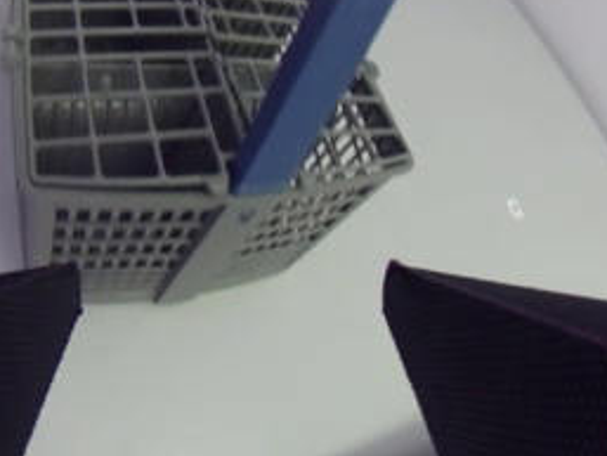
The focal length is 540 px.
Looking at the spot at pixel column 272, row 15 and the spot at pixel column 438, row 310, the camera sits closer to the spot at pixel column 438, row 310.
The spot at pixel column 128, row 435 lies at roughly 22.8 centimetres from the camera.
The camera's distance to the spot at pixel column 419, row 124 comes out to 43.0 centimetres.
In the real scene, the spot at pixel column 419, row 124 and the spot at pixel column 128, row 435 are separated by 32.2 centimetres, point to point.
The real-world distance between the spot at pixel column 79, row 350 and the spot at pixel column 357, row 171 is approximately 15.3 centimetres.
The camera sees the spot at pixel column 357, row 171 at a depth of 19.9 centimetres.
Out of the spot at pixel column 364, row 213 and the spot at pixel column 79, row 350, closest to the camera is the spot at pixel column 79, row 350.
